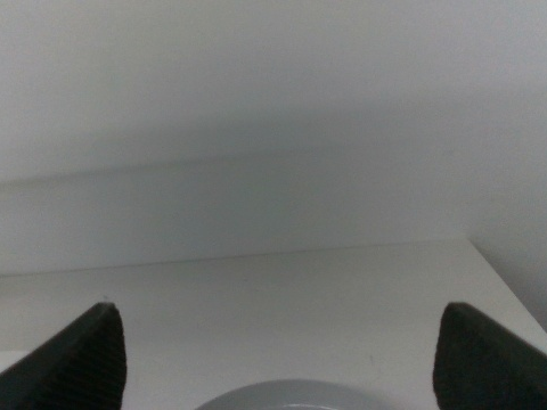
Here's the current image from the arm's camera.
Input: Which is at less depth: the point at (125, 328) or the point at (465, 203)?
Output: the point at (125, 328)
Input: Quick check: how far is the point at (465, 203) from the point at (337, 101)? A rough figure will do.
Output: around 200 millimeters
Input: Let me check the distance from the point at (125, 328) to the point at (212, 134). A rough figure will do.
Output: around 243 millimeters
